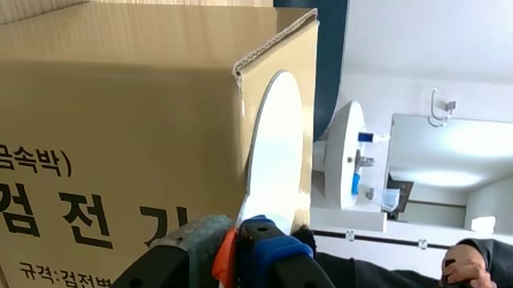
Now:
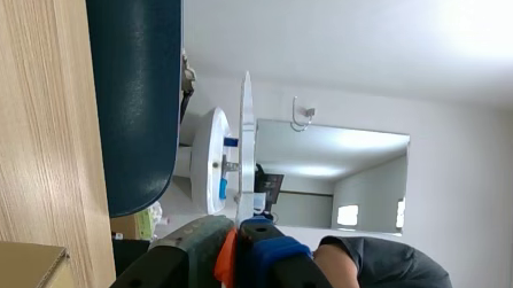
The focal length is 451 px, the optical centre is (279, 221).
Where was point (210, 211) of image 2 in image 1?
[342, 206]
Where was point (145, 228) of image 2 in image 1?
hidden
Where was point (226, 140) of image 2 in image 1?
[361, 135]
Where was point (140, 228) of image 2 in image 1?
hidden
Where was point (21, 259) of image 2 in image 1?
[275, 11]
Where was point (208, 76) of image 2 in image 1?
[345, 72]
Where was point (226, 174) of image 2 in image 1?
[359, 170]
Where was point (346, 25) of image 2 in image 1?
[498, 5]
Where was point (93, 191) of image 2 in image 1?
hidden
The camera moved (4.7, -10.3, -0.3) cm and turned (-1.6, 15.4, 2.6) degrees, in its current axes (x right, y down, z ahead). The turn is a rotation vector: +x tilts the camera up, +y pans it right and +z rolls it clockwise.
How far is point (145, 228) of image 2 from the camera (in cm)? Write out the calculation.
Match in image 1: hidden, so can't triangulate
Estimated depth ≈ 203.5 cm
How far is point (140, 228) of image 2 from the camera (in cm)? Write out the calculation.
Match in image 1: hidden, so can't triangulate
Estimated depth ≈ 196.8 cm
